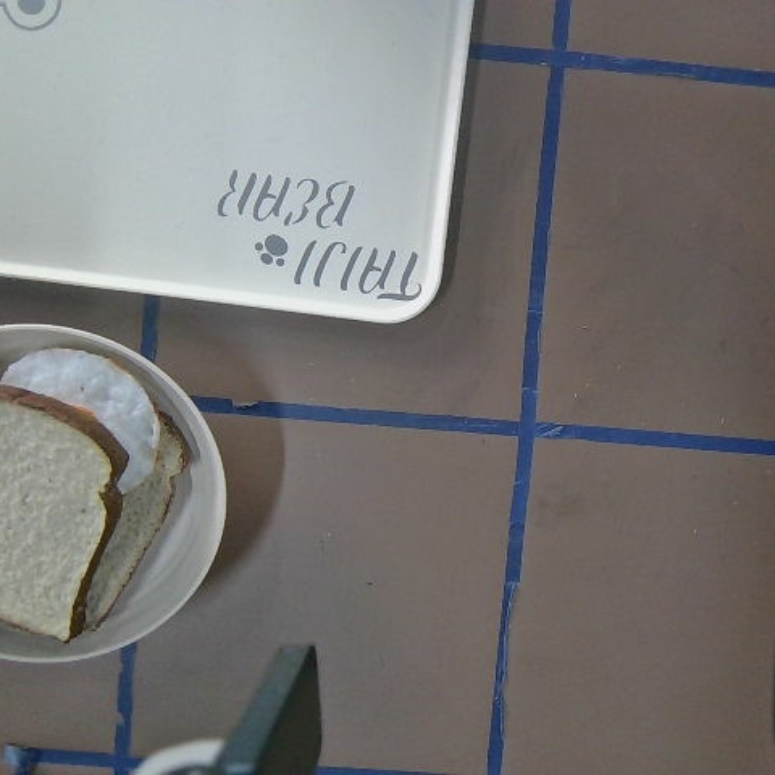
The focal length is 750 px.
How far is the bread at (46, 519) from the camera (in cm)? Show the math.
Actual span ≈ 13.6 cm
Endpoints: (46, 397), (46, 633)
Span in pixels = 633 − 397 = 236 px
Depth = focal length × actual span / span in pixels = 750 × 13.6 / 236 = 43.2 cm
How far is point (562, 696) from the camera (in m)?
0.498
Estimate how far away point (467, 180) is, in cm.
47.9
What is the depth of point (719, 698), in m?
0.502
